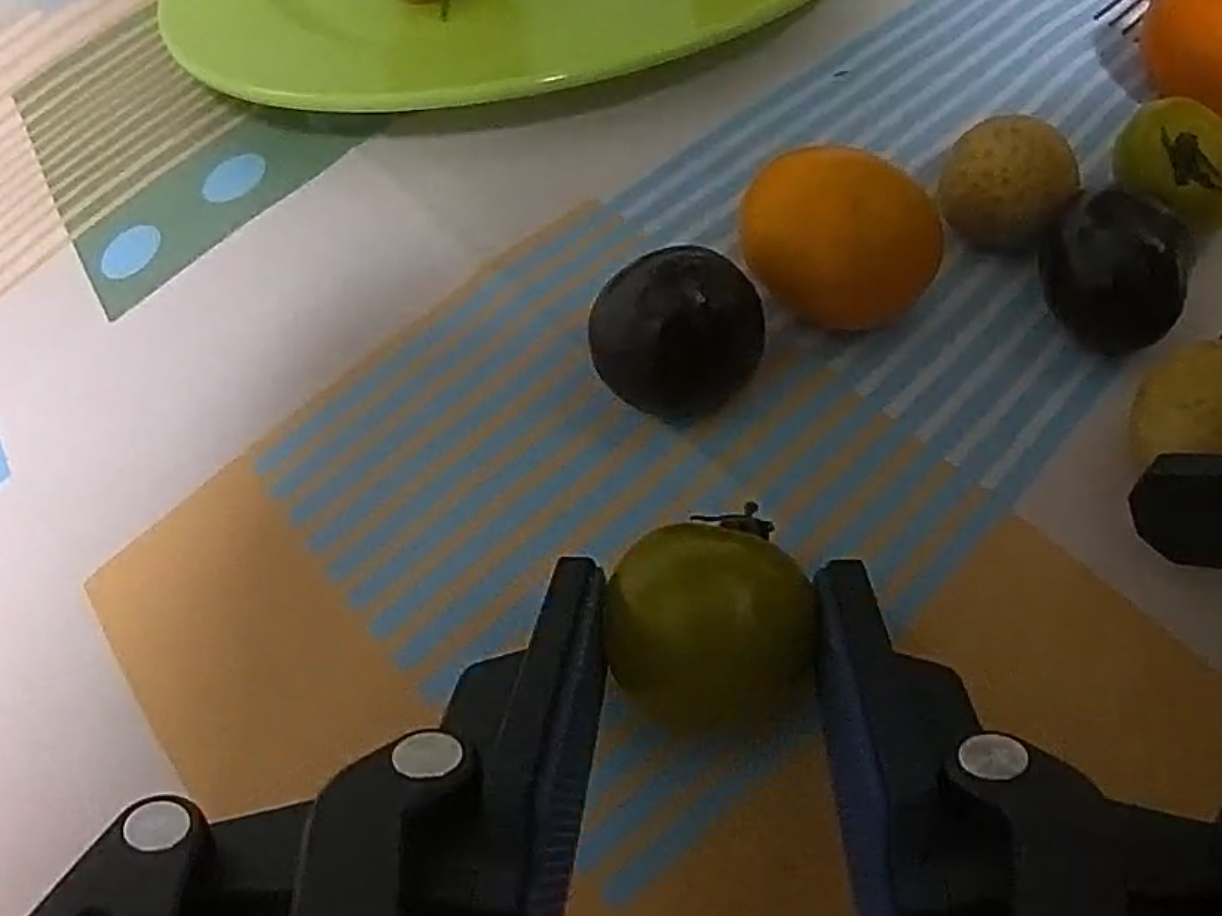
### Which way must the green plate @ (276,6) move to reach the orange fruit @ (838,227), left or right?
Right

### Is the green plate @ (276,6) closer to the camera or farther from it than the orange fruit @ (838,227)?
Farther

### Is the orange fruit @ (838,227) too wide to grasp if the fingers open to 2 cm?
Yes

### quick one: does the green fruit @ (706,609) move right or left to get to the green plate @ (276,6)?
Left

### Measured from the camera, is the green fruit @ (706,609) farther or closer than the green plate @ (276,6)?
Closer

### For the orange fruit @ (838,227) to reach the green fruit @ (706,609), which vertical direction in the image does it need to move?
Down

